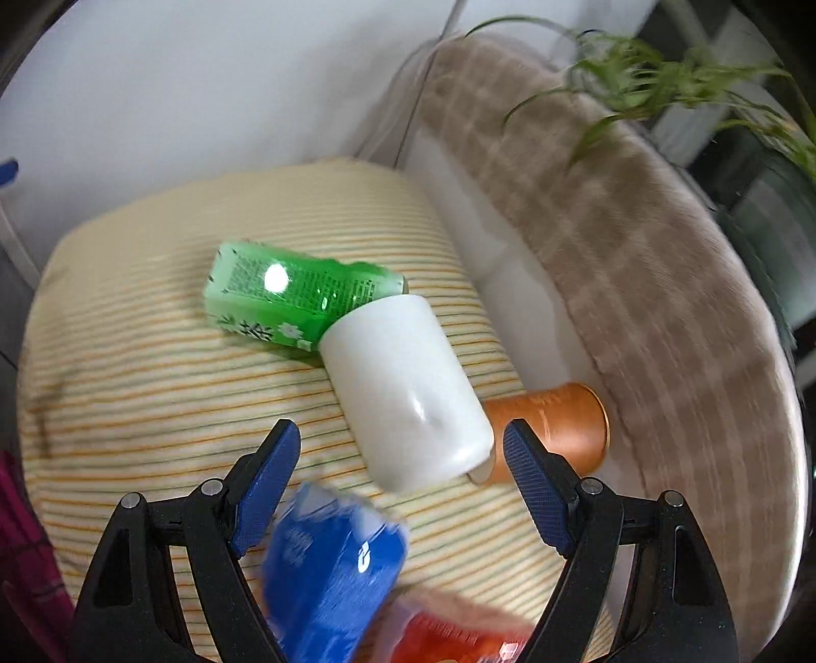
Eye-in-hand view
Operator: To get the copper cup at <567, 417> sliding away from the white cup at <421, 427>, which side of it do I hit, right or left, camera view?
A) right
B) left
Robot: B
Operator: Moving from the white cup at <421, 427> to the copper cup at <567, 417>, does the horizontal pixel coordinate increase?
A) yes
B) no
Robot: A
